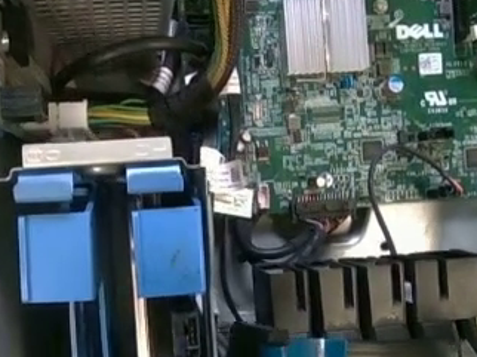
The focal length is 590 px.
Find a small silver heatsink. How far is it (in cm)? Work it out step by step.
Position in the image: (323, 21)
Edges: (283, 35), (366, 28)
Span in the image = sqrt((366 - 283)**2 + (35 - 28)**2) = 83 px
True span ~ 4.4 cm
Depth = focal length * true span / span in the image = 590 * 4.4 / 83 = 31.3 cm
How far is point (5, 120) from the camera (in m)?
0.192
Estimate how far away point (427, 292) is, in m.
0.243
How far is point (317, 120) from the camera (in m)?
0.317
